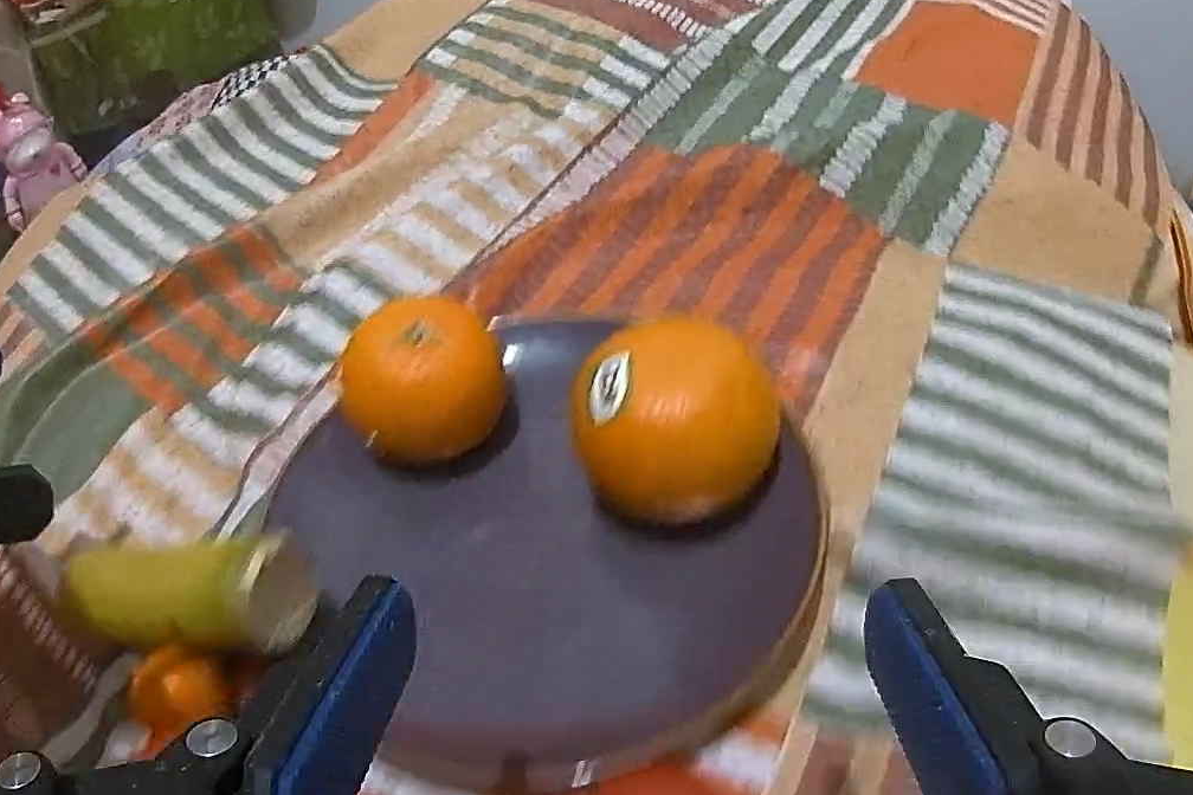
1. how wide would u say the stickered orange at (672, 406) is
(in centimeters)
Measured across, the stickered orange at (672, 406) comes to 6.4 centimeters.
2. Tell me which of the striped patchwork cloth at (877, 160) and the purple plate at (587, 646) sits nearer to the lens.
Of the striped patchwork cloth at (877, 160) and the purple plate at (587, 646), the lower depth value goes to the purple plate.
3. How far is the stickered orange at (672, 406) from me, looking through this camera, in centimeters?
From the lens, the stickered orange at (672, 406) is about 21.5 centimeters away.
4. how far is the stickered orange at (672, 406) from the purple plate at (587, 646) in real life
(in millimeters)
In the real scene, the purple plate at (587, 646) and the stickered orange at (672, 406) are separated by 77 millimeters, point to point.
